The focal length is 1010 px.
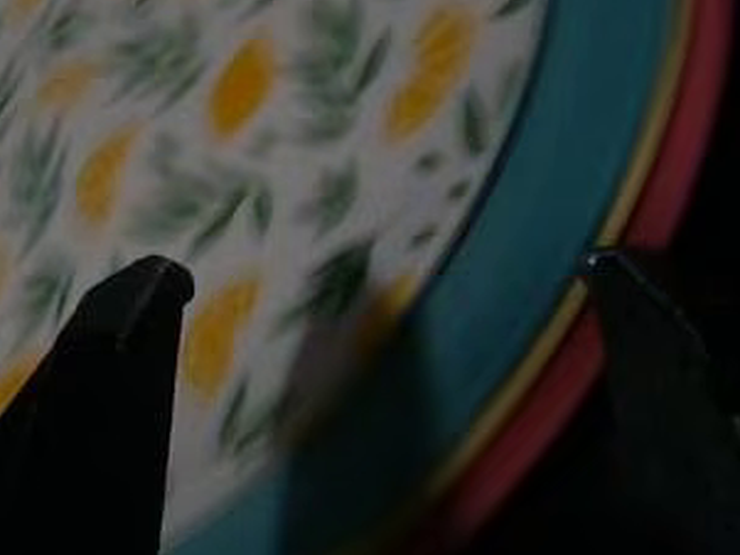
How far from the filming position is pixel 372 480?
12.5cm

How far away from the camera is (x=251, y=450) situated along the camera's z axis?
13.8 cm

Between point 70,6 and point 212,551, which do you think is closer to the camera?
point 212,551

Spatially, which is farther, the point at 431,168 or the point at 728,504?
the point at 431,168

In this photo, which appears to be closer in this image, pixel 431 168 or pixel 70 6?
pixel 431 168

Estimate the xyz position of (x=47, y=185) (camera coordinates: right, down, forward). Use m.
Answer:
(-0.066, -0.019, 0.202)

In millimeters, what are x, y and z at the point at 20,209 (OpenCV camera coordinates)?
(-72, -14, 203)

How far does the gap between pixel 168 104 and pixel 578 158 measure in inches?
3.70

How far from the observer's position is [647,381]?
9.6 centimetres

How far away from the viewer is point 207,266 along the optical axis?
0.16m

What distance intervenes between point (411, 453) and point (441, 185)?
1.50 inches

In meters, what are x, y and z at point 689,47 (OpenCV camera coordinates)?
(0.040, -0.029, 0.125)

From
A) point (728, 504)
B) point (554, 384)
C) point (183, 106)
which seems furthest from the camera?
point (183, 106)

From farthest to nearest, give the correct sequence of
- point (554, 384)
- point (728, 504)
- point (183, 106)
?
point (183, 106), point (554, 384), point (728, 504)

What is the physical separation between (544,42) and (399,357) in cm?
4.8

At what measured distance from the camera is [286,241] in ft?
0.51

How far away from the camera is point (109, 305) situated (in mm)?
98

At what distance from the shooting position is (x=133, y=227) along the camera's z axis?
0.18m

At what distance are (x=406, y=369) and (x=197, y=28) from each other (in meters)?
0.10

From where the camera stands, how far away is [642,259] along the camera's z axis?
0.331 ft

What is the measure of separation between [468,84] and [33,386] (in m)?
0.08

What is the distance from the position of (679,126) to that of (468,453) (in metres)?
0.05

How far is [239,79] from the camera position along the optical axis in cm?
18.3
